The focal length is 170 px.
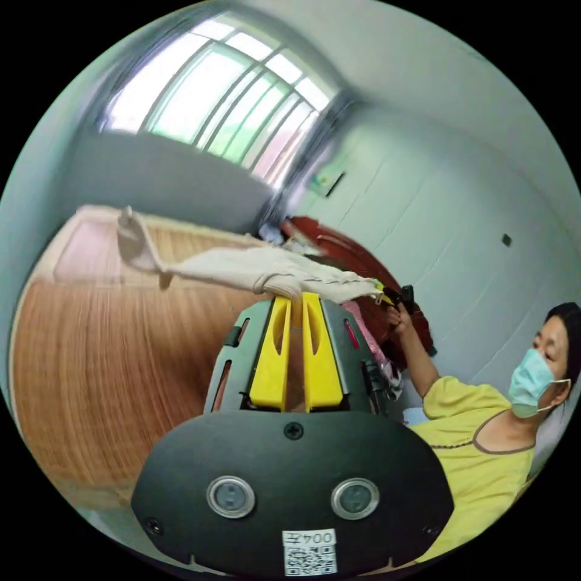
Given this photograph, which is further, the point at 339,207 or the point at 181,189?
the point at 339,207

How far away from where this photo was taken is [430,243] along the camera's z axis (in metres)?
1.288

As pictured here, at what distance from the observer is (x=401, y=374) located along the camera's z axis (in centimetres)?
127.3

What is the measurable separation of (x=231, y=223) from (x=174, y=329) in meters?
2.035

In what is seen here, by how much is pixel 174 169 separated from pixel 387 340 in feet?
8.919

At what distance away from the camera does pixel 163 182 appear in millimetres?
1340

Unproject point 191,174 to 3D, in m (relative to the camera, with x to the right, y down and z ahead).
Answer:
(-1.105, -1.305, 1.512)

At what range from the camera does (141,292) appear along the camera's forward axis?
613 mm

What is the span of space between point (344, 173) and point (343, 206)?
49.6cm

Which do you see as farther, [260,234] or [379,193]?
[260,234]

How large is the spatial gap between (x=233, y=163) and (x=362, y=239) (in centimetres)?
180.0

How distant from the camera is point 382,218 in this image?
1620 millimetres

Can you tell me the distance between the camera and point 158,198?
1415mm

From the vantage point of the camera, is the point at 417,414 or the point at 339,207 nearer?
the point at 417,414

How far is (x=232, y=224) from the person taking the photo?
90.85 inches

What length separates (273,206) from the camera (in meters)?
2.410

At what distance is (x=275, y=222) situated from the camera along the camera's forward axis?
2.543 meters

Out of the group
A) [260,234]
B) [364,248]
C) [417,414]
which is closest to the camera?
[417,414]

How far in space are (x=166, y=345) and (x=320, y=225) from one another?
206.8 cm

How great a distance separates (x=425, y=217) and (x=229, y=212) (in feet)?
7.658

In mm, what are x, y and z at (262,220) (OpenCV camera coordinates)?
(-412, -1041, 2456)

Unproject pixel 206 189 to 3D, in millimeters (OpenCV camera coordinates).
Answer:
(-1014, -1217, 1742)

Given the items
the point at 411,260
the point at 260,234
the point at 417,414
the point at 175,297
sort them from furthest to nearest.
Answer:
the point at 260,234 > the point at 411,260 > the point at 417,414 > the point at 175,297
